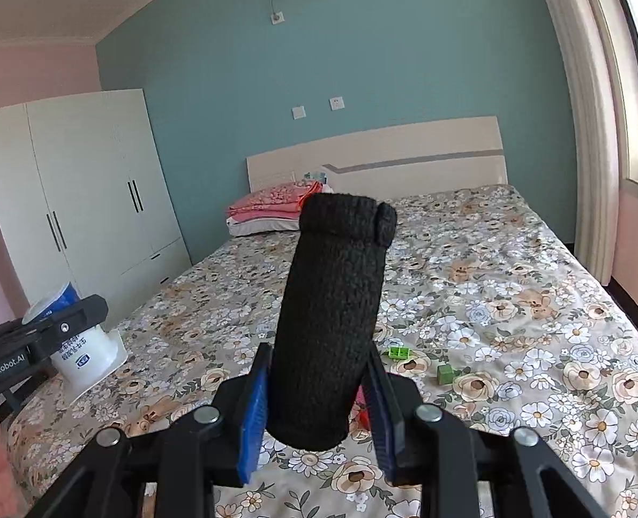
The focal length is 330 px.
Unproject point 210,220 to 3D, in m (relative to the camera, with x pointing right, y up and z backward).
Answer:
(-0.927, 0.339, -2.713)

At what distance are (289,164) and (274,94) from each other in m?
0.535

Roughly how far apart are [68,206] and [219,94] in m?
1.401

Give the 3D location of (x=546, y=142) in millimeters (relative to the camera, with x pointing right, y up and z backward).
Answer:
(1469, 773, -1663)

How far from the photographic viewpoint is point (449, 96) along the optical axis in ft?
5.893

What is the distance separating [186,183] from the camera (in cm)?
265.3

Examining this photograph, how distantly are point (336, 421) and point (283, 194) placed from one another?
6.368 feet

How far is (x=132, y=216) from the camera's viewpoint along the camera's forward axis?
232.3cm

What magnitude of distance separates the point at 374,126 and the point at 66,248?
222.4 cm

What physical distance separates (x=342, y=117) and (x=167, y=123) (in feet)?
5.044

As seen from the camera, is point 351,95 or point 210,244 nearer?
point 351,95

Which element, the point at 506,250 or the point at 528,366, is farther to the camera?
the point at 506,250

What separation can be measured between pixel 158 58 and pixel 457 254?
2.822m

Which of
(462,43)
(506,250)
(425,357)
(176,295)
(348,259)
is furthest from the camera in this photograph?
(462,43)

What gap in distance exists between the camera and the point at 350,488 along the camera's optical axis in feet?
1.360

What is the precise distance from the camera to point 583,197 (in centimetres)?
150.9

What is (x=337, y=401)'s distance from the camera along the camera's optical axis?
0.096m

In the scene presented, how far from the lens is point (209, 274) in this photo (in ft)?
5.201

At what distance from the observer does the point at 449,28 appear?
1.597 meters

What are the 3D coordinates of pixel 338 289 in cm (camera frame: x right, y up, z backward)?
(0.6, -0.9, -9.7)

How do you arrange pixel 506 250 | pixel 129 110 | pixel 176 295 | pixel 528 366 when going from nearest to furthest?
1. pixel 528 366
2. pixel 506 250
3. pixel 176 295
4. pixel 129 110

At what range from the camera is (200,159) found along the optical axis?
8.258ft

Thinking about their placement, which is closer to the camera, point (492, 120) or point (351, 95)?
point (492, 120)
